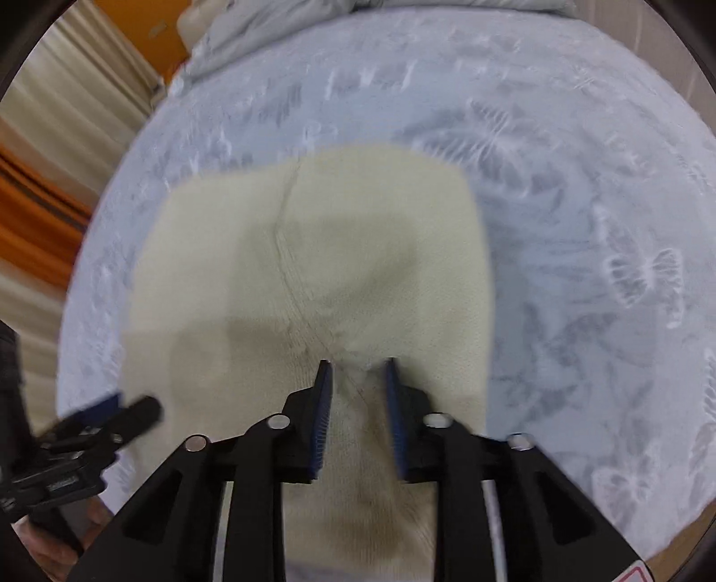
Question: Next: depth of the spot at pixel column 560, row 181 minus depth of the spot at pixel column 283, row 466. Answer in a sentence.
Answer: Relative to the spot at pixel column 283, row 466, the spot at pixel column 560, row 181 is further back by 10.3 centimetres.

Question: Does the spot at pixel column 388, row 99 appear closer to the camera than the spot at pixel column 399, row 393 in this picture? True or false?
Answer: False

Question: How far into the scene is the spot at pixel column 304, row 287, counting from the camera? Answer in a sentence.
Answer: In camera coordinates, the spot at pixel column 304, row 287 has a depth of 14.0 centimetres.

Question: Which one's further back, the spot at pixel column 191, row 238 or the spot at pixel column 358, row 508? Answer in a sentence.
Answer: Comparing the spot at pixel column 358, row 508 and the spot at pixel column 191, row 238, the more distant object is the spot at pixel column 191, row 238.

